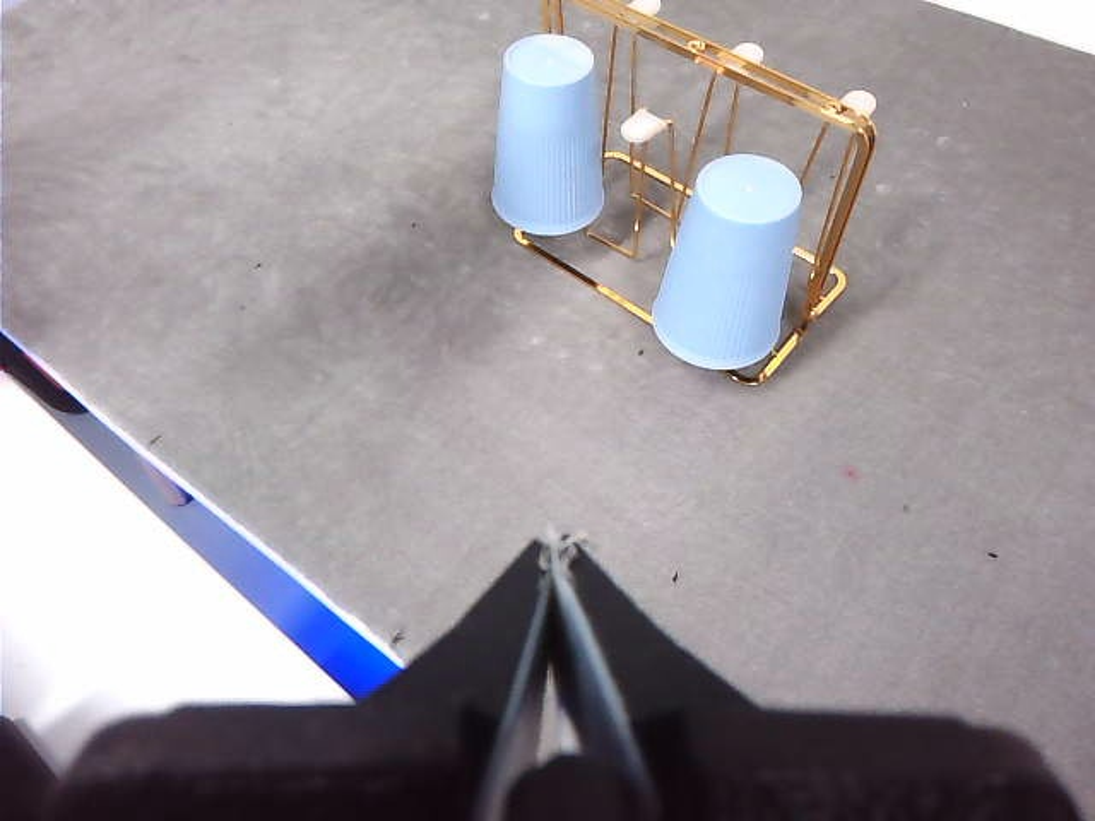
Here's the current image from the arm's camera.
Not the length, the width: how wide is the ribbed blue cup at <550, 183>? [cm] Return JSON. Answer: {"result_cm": 6.5}
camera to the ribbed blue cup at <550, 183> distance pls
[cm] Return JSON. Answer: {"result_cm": 49.7}
